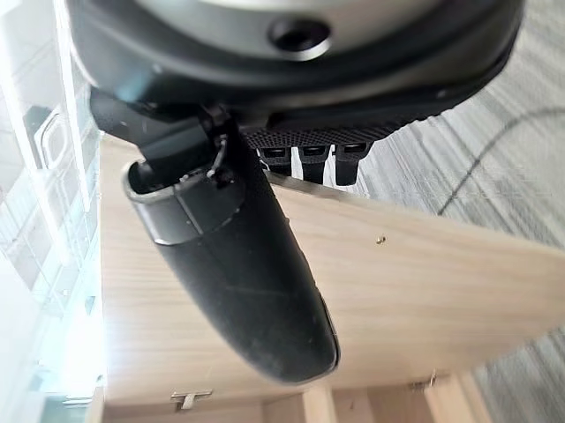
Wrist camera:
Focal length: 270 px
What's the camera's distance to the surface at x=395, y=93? About 0.045m.
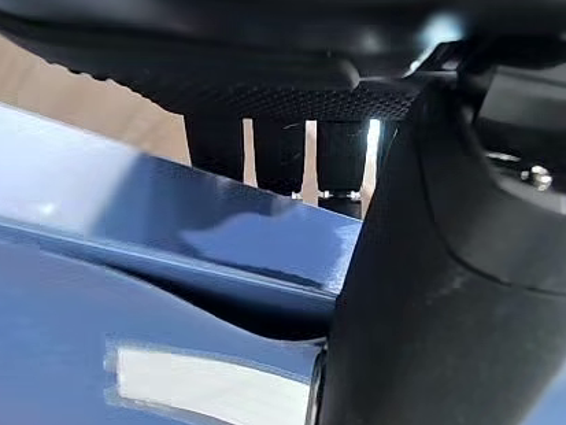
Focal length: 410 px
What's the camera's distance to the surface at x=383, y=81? About 0.075m.
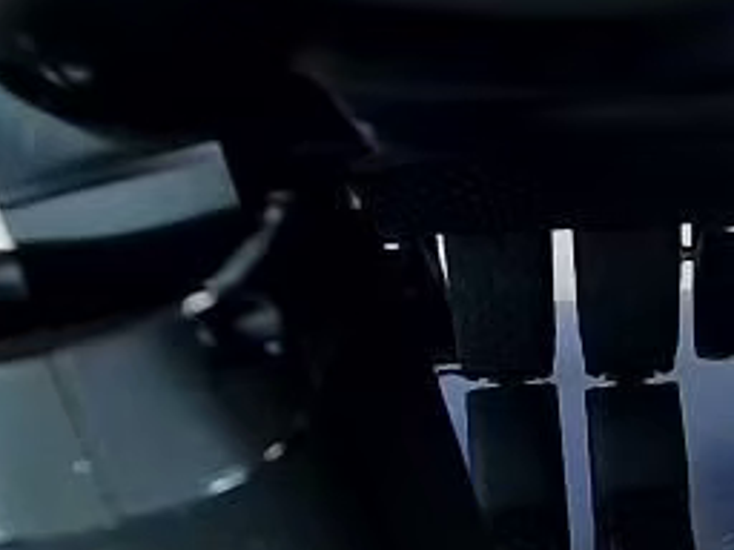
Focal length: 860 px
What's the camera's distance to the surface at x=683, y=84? About 0.064m.
